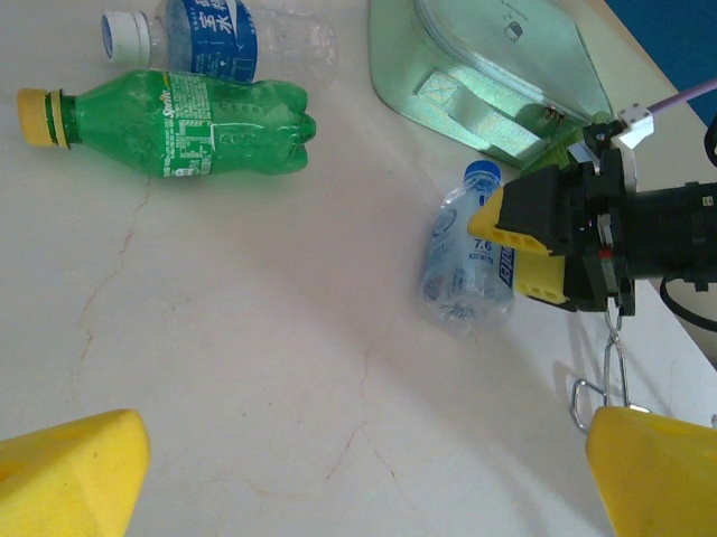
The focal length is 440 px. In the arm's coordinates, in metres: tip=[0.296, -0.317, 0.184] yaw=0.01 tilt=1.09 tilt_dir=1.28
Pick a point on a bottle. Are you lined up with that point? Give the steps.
Bottle: at (465, 252)
Spot straight below the gripper: (204, 495)
Gap right in the picture ~ 0.145 m
Gap up in the picture ~ 0.157 m
Picture right, in the arm's axes = (cos(yaw), sin(yaw)) = (cos(0.01), sin(0.01)) = (1.000, 0.010)
Picture up, in the arm's axes = (-sin(yaw), cos(yaw)) = (-0.010, 1.000)
Move = gap right * picture right + gap up * picture up = 0.145 * (1.000, 0.010) + 0.157 * (-0.010, 1.000) = (0.143, 0.158) m
Target = tip + move = (0.296, -0.317) + (0.143, 0.158) = (0.439, -0.159) m
Distance to move = sqrt(0.143**2 + 0.158**2) = 0.213 m
Lined up (within 0.02 m)? 0.213 >= 0.02, so no
